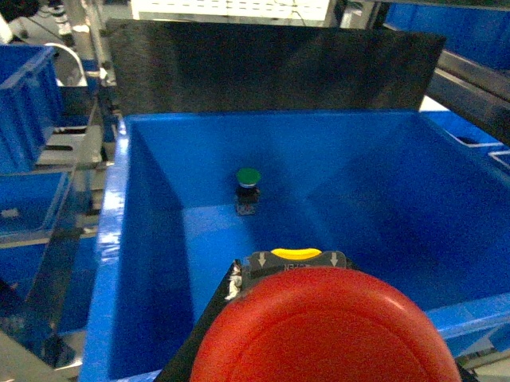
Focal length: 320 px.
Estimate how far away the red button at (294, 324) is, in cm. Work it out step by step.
Real size ~ 4.6 cm
Edge pixels: (212, 324), (432, 324)
Size in pixels = 432 - 212 = 220 px
Distance = focal length * real size / size in pixels = 320 * 4.6 / 220 = 6.7 cm
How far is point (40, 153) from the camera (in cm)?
67.3
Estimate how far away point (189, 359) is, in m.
0.062
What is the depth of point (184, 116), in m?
0.435
